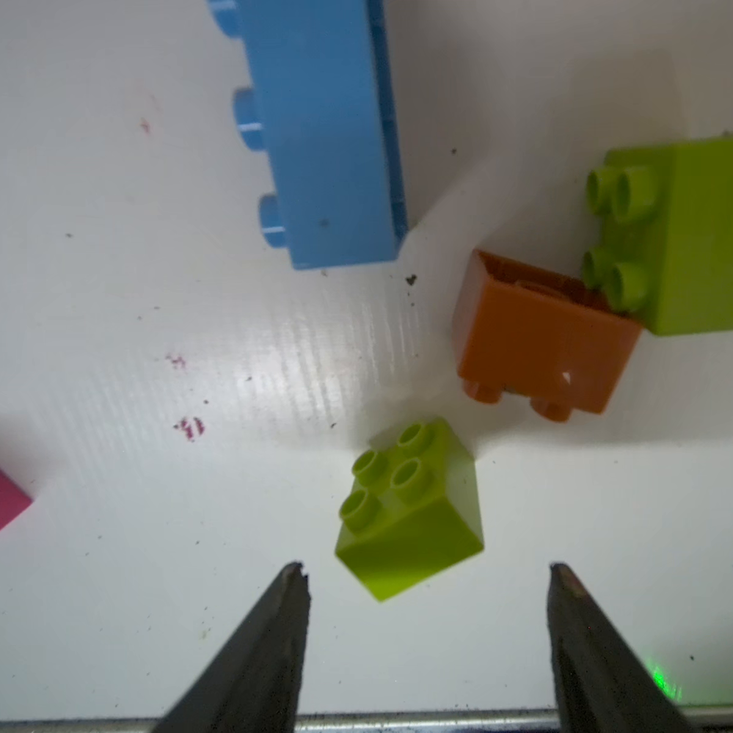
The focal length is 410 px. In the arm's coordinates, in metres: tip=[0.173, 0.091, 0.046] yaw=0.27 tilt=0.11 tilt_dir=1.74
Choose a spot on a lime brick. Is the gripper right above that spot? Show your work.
Lime brick: at (411, 508)
Going straight down, the gripper lands at: (426, 574)
Error right in the image ≈ -0.003 m
Error up in the image ≈ 0.018 m
Image right, in the arm's axes = (cos(yaw), sin(yaw)) = (cos(0.27), sin(0.27)) = (0.964, 0.267)
Image up, in the arm's axes = (-sin(yaw), cos(yaw)) = (-0.267, 0.964)
Move = error right * image right + error up * image up = -0.003 * (0.964, 0.267) + 0.018 * (-0.267, 0.964) = (-0.008, 0.017) m
Target = tip + move = (0.173, 0.091) + (-0.008, 0.017) = (0.165, 0.108) m
Length of the move = sqrt((-0.008)^2 + 0.017^2) = 0.019 m
Lined up (within 0.02 m)? 0.019 < 0.02, so yes
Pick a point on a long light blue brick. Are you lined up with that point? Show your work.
Long light blue brick: at (332, 127)
Going straight down, the gripper lands at: (426, 574)
Error right in the image ≈ -0.015 m
Error up in the image ≈ 0.090 m
Image right, in the arm's axes = (cos(yaw), sin(yaw)) = (cos(0.27), sin(0.27)) = (0.964, 0.267)
Image up, in the arm's axes = (-sin(yaw), cos(yaw)) = (-0.267, 0.964)
Move = error right * image right + error up * image up = -0.015 * (0.964, 0.267) + 0.090 * (-0.267, 0.964) = (-0.038, 0.083) m
Target = tip + move = (0.173, 0.091) + (-0.038, 0.083) = (0.135, 0.174) m
Length of the move = sqrt((-0.038)^2 + 0.083^2) = 0.091 m
Lined up (within 0.02 m)? 0.091 >= 0.02, so no
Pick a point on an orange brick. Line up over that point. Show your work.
Orange brick: at (545, 337)
Going straight down, the gripper lands at: (426, 574)
Error right in the image ≈ 0.023 m
Error up in the image ≈ 0.057 m
Image right, in the arm's axes = (cos(yaw), sin(yaw)) = (cos(0.27), sin(0.27)) = (0.964, 0.267)
Image up, in the arm's axes = (-sin(yaw), cos(yaw)) = (-0.267, 0.964)
Move = error right * image right + error up * image up = 0.023 * (0.964, 0.267) + 0.057 * (-0.267, 0.964) = (0.007, 0.061) m
Target = tip + move = (0.173, 0.091) + (0.007, 0.061) = (0.180, 0.152) m
Length of the move = sqrt(0.007^2 + 0.061^2) = 0.061 m
Lined up before the move (within 0.02 m)? 0.061 >= 0.02, so no
